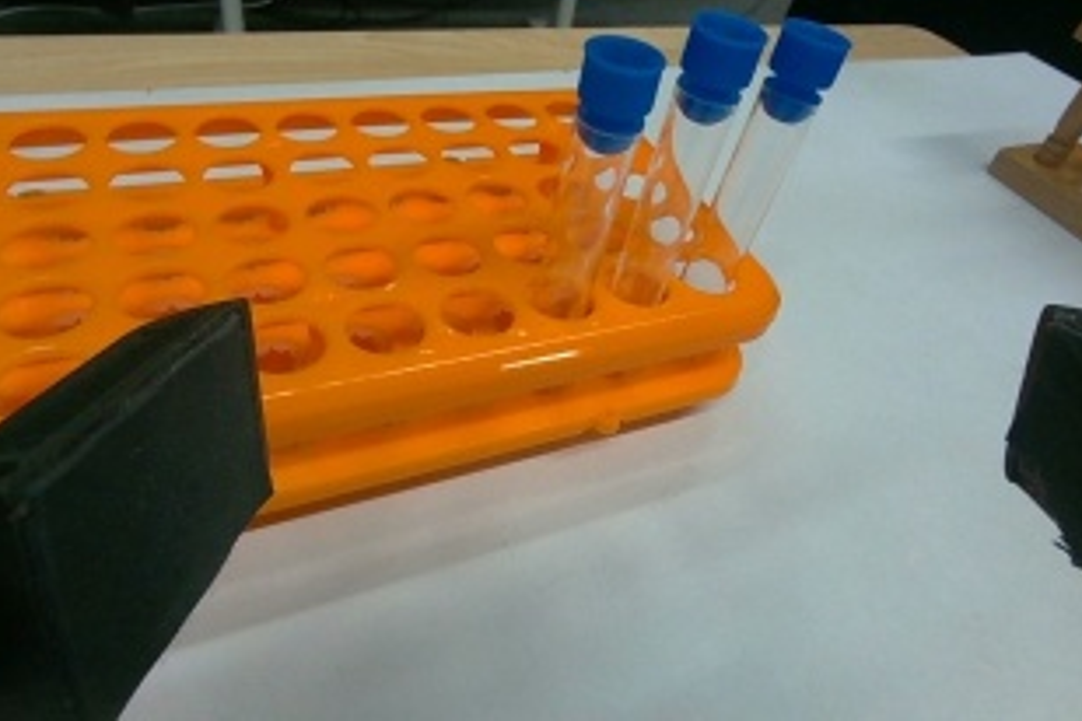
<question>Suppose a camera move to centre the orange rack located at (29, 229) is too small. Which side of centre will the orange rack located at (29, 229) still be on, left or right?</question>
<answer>left</answer>
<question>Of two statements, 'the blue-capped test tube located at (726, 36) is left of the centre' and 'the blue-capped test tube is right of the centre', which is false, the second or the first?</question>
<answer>the first</answer>
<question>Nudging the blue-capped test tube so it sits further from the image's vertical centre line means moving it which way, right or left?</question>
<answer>right</answer>
